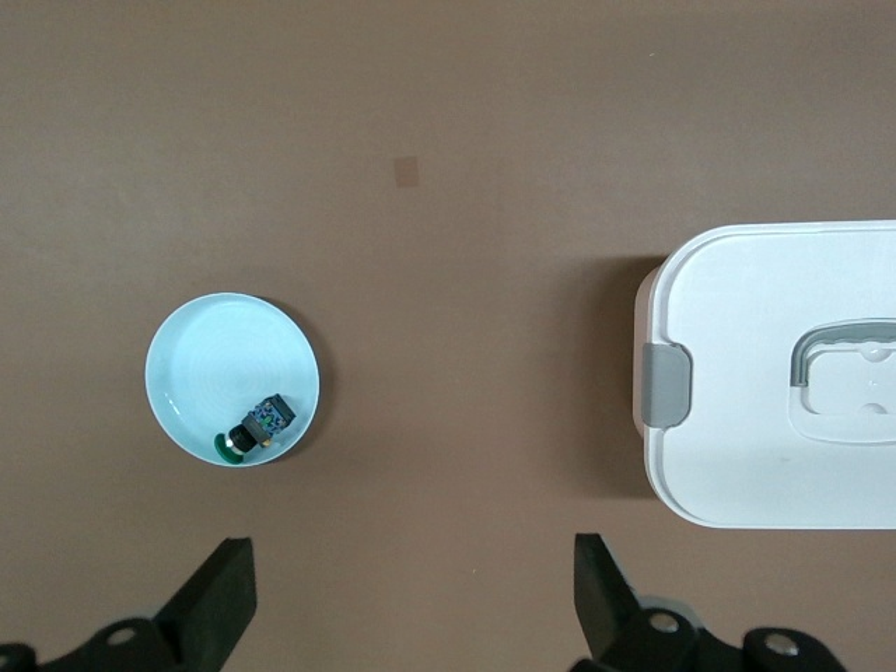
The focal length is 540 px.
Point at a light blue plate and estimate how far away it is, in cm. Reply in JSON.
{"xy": [196, 364], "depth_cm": 57.9}
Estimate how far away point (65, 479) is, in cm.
60.5
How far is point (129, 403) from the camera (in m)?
0.590
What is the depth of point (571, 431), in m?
0.574
